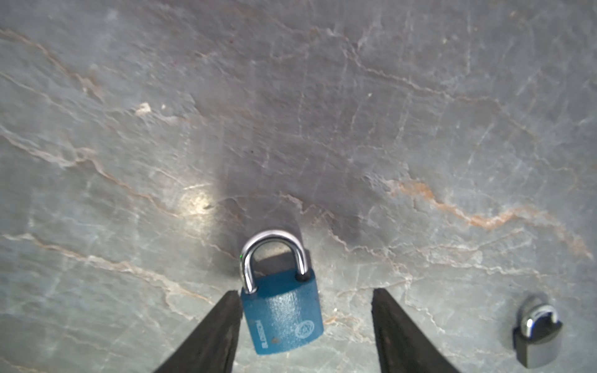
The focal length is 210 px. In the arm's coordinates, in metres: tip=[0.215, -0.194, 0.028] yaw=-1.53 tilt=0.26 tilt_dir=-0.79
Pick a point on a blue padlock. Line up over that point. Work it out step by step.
Blue padlock: pixel (282, 319)
Where the gripper would land: (297, 290)
Offset right in the image ≈ -0.008 m
Offset up in the image ≈ -0.013 m
Image right, in the arm's axes = (cos(yaw), sin(yaw)) = (cos(-1.53), sin(-1.53)) = (0.041, -0.999)
Image up, in the arm's axes = (-sin(yaw), cos(yaw)) = (0.999, 0.041)
Move = offset right · image right + offset up · image up = -0.008 · (0.041, -0.999) + (-0.013) · (0.999, 0.041) = (-0.013, 0.007) m
New position = tip + move = (0.215, -0.194) + (-0.013, 0.007) = (0.202, -0.187) m
Length of the move = √((-0.013)² + 0.007²) = 0.015 m
Already lined up (within 0.02 m)? 0.015 < 0.02, so yes
